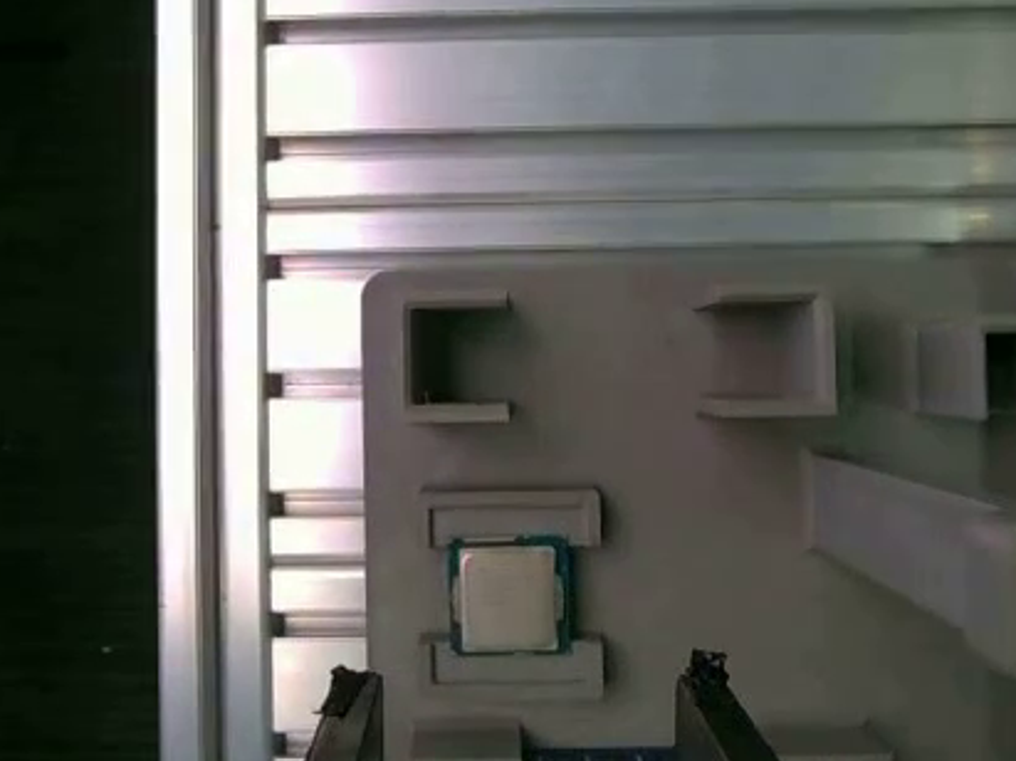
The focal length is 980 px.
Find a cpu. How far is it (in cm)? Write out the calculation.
Pixel: (505, 596)
Edges: (451, 596), (569, 596)
Apparent span = 569 - 451 = 118 px
True span ≈ 3.7 cm
Distance from the camera = focal length × true span / apparent span = 980 × 3.7 / 118 = 30.7 cm
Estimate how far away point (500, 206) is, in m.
0.331
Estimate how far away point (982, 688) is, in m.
0.315
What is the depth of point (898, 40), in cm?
32.9
